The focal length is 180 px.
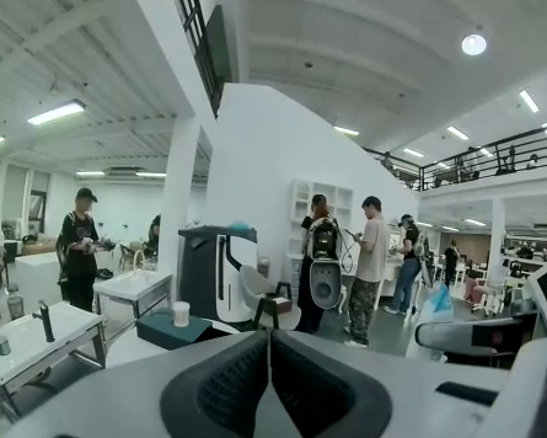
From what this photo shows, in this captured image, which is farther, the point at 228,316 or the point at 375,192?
the point at 375,192

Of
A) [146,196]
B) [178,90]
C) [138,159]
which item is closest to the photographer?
[178,90]

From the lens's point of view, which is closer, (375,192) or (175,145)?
(175,145)

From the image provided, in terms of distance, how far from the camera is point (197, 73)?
191.4 cm

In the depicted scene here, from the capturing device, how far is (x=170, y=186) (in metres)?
2.057

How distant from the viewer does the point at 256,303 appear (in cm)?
124.6

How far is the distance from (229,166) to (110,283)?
2408 mm

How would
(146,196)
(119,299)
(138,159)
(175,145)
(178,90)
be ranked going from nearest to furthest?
(119,299) → (178,90) → (175,145) → (138,159) → (146,196)

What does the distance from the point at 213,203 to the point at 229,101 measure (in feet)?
6.526

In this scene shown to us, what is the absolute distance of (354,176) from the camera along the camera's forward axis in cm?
321.6

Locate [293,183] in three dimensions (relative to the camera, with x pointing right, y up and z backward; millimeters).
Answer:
(319, 574, -3021)

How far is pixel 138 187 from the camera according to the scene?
208.28 inches

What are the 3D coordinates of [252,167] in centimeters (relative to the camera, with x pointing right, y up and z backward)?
(-34.6, 86.1, -308.6)

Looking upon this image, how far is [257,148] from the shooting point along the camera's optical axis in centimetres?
312.7

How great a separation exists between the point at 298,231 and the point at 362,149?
203.8cm

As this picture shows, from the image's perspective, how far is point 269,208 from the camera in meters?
3.028

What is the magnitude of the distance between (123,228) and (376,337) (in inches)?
283.49

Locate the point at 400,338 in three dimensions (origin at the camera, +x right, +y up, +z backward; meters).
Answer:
(1.773, -1.605, -1.961)

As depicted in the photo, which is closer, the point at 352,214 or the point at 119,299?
the point at 119,299

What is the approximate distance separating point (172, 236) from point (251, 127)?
2304mm

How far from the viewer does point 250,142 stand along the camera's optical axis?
10.279 feet

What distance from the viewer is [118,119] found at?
8.206 feet

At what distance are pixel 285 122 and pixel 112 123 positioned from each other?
3.124 metres
